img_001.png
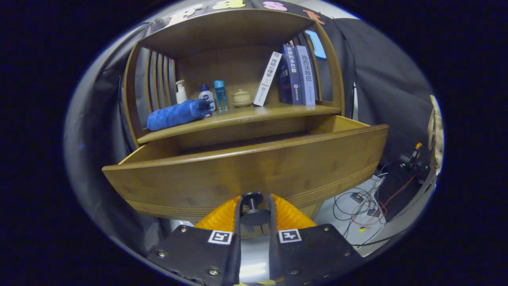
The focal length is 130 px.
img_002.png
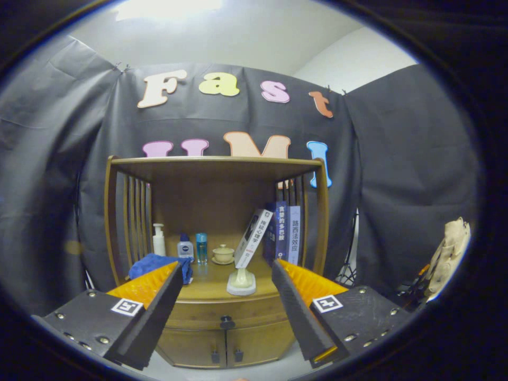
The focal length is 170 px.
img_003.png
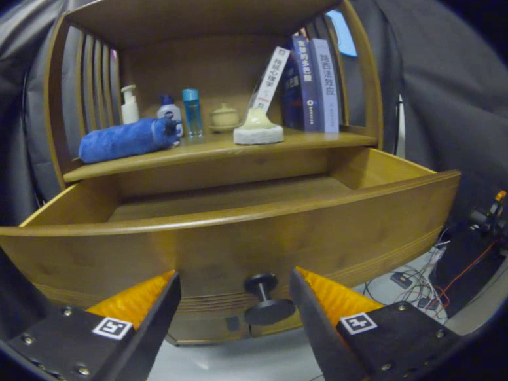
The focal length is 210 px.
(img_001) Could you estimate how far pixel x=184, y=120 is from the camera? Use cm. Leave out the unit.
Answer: 28.1
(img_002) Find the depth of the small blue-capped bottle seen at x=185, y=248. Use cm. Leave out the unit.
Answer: 56.5
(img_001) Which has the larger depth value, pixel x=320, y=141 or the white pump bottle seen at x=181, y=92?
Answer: white pump bottle seen at x=181, y=92
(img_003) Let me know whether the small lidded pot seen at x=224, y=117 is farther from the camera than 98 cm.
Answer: No.
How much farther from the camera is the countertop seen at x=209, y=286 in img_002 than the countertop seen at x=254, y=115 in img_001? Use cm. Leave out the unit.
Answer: 14.3
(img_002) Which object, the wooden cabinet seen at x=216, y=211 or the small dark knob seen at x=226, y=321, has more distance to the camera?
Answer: wooden cabinet
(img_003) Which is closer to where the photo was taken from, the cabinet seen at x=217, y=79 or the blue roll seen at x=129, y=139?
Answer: blue roll
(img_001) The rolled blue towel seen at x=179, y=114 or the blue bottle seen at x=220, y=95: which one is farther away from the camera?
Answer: blue bottle
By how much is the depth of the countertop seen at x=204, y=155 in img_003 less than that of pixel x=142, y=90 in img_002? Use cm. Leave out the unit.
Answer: 42.6
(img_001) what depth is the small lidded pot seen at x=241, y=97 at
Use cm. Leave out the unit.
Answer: 45.1
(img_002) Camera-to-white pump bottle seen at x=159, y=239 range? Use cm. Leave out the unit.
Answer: 52.4
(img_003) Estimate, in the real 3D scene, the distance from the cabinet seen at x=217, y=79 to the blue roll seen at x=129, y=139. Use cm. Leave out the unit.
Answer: 37.8
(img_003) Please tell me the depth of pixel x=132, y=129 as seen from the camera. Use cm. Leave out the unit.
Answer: 29.3
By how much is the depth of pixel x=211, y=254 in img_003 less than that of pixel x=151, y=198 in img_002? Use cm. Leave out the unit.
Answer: 46.4
